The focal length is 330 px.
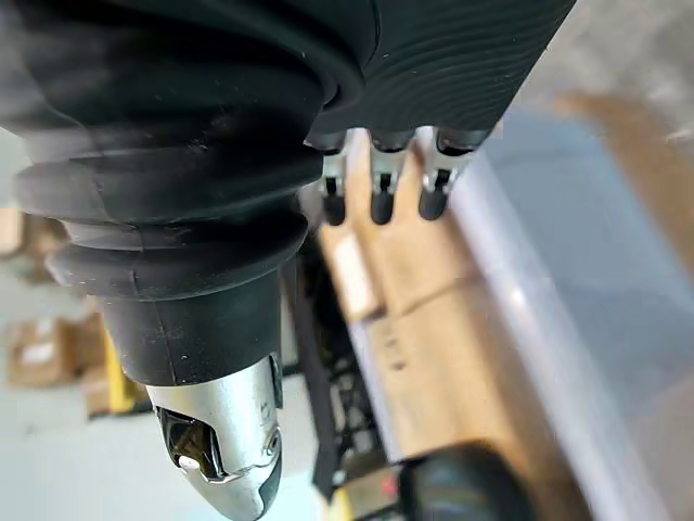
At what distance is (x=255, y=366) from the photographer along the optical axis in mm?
80

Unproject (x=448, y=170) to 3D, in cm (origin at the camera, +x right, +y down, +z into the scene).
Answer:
(4.8, -4.5, 14.3)

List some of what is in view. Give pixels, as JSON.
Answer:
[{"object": "housing", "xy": [466, 488]}]

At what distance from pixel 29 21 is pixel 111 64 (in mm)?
14

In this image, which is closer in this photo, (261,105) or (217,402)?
(261,105)

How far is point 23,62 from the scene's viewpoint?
3.7 centimetres

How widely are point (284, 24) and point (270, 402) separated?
85 mm

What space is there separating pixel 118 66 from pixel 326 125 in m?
0.063

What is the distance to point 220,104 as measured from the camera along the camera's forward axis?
0.048 meters

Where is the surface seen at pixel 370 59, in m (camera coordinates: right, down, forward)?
(0.006, -0.041, 0.063)

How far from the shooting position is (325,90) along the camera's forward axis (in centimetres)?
6.3

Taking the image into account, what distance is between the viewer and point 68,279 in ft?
0.191

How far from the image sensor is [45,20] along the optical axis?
1.55 inches

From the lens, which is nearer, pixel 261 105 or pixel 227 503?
pixel 261 105

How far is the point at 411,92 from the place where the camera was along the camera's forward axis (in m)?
0.077

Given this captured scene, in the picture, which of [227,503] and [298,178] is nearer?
[298,178]

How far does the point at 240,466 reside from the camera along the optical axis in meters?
0.090

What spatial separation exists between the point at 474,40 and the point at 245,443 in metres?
0.107
